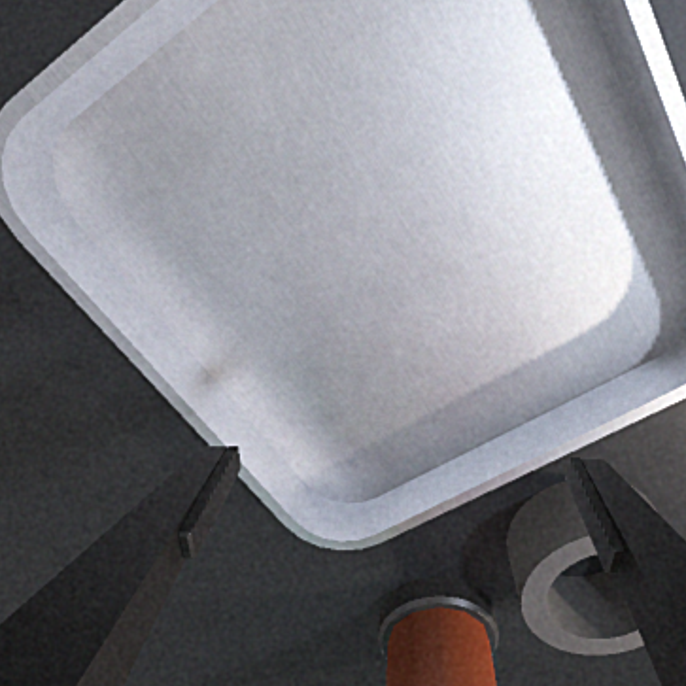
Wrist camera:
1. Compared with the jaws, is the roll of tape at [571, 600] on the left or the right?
right
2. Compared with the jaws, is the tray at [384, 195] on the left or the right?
left
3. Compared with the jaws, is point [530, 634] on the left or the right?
right
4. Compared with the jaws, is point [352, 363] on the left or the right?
left
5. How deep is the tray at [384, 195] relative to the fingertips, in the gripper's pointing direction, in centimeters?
17.9
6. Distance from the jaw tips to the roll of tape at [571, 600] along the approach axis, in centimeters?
15.8
